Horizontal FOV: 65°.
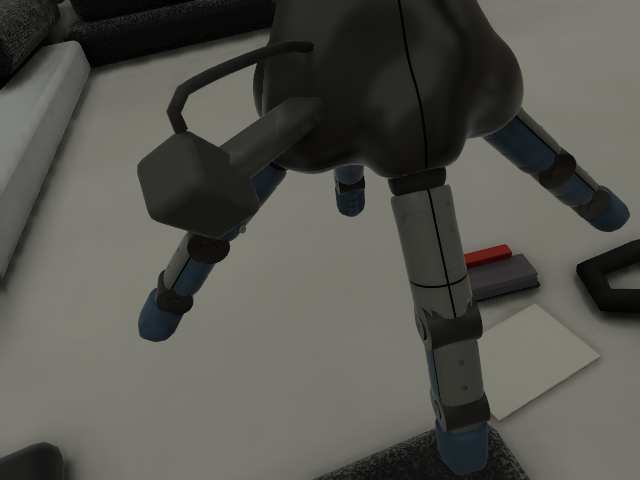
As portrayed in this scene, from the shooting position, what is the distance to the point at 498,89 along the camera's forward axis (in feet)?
0.53

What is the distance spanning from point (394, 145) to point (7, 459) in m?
0.40

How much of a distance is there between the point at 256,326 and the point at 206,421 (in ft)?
0.34

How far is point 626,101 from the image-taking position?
721 millimetres

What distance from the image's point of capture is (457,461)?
0.18 meters

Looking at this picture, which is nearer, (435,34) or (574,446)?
(435,34)

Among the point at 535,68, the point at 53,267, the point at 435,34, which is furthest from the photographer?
the point at 535,68

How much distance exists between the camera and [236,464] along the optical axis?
15.41 inches

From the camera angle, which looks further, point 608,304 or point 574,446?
point 608,304

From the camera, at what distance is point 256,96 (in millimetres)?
195

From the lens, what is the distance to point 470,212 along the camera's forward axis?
58.3 centimetres

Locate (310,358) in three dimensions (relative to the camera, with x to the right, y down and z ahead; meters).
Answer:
(-0.009, 0.108, 0.458)

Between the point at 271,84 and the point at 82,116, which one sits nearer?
the point at 271,84

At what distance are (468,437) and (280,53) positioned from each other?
5.53 inches

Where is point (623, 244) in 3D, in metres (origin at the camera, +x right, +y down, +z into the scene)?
(0.309, 0.005, 0.511)

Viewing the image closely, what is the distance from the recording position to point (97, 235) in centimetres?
65.2

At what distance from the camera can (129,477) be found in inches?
15.57

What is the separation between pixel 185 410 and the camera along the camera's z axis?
1.426 ft

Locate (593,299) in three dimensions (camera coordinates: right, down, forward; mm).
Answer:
(249, 54, 457)

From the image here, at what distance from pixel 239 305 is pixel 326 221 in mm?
155

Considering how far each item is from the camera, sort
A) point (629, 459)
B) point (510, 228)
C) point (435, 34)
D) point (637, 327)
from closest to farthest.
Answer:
point (435, 34) → point (629, 459) → point (637, 327) → point (510, 228)

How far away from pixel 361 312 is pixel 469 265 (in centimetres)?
11.5

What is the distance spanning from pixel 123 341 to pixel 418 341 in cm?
29.2
